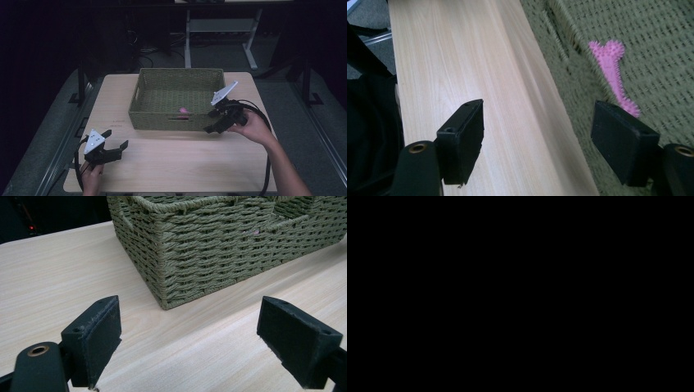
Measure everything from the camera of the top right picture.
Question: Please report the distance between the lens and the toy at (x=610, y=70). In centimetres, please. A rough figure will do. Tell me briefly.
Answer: Along the camera's viewing axis, the toy at (x=610, y=70) is 23 cm out.

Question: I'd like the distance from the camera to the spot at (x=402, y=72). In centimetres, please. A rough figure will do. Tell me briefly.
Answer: In this image, the depth of the spot at (x=402, y=72) is roughly 30 cm.

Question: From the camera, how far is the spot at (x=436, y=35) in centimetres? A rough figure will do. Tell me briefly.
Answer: In camera coordinates, the spot at (x=436, y=35) has a depth of 32 cm.

